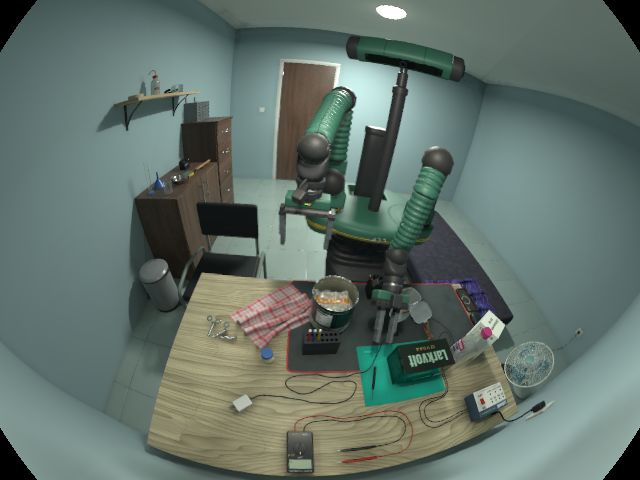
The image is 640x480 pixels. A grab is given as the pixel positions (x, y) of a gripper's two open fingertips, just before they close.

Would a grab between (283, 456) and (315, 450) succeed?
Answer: Yes

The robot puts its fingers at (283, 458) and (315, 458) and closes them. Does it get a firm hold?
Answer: Yes

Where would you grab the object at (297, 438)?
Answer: [[282, 451], [316, 452]]

